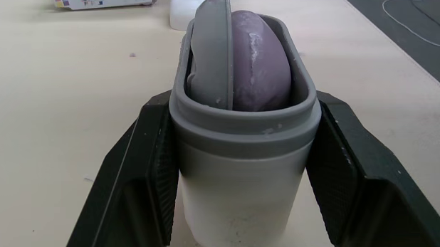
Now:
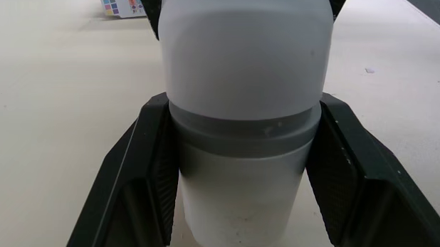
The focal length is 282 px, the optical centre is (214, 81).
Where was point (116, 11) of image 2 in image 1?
[66, 3]
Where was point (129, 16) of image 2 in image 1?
[81, 8]
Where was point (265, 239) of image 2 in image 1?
on the gripper
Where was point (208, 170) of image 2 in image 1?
on the gripper
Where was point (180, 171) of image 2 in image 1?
on the gripper
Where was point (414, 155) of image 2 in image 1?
hidden
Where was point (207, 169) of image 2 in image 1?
on the gripper
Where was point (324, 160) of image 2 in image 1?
on the gripper
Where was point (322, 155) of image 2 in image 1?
on the gripper
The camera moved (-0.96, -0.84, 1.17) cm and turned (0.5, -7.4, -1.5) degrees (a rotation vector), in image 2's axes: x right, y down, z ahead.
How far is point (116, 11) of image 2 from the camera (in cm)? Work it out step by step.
Match in image 1: (66, 3)
Lens distortion: small
Without the rotation = (66, 3) rotated by (-0.5, 7.4, 1.5) degrees = (112, 7)
Shift in x = 112 - 116 = -4 px, too small to triangulate
Estimated depth ≈ 31.4 cm
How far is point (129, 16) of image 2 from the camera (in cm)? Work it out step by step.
Match in image 1: (81, 8)
Lens distortion: small
Without the rotation = (81, 8) rotated by (-0.5, 7.4, 1.5) degrees = (125, 11)
Shift in y = 11 - 16 = -5 px, too small to triangulate
Estimated depth ≈ 31.9 cm
